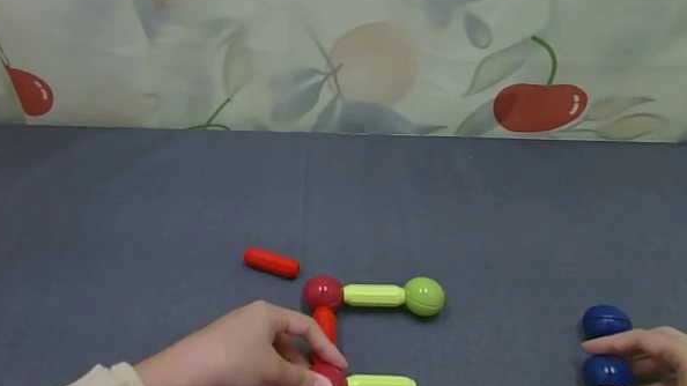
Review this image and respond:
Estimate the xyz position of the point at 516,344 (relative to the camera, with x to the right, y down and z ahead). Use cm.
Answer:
(14.0, 13.6, 52.6)

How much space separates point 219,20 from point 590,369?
19.31 inches

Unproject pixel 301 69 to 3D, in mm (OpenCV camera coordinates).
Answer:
(-49, -160, 659)

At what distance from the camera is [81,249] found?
54.4 centimetres

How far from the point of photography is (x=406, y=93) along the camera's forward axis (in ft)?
2.223

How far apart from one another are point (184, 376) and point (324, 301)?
0.572 feet

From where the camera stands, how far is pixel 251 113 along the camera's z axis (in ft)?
2.305

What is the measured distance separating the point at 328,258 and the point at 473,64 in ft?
0.923

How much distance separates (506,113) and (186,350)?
478mm

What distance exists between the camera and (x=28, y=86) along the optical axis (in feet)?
2.077

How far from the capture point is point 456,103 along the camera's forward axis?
0.678m

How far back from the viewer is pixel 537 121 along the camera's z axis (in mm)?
705

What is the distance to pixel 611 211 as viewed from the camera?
65.1 cm

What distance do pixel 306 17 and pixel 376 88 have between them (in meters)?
0.131

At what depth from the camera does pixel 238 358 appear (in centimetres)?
38.1

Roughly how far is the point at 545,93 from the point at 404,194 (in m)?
0.207

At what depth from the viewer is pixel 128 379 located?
1.146ft

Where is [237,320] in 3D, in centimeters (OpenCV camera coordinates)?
(-7.4, 9.8, 41.0)
